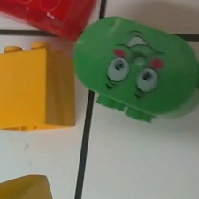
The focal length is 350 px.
Relative to the camera, the spot at (18,44) sits at a depth of 8.9 inches.
In this image, the depth of the spot at (73,104) is roughly 8.1 inches.
From where the picture was taken, the spot at (138,197) is about 7.3 inches away.
From the lens, the spot at (107,128) is about 7.8 inches away.
The picture puts the spot at (154,103) at a depth of 6.2 inches.
The spot at (84,122) is at a depth of 8.0 inches.
Seen from the camera, the spot at (158,131) lies at a depth of 7.3 inches.
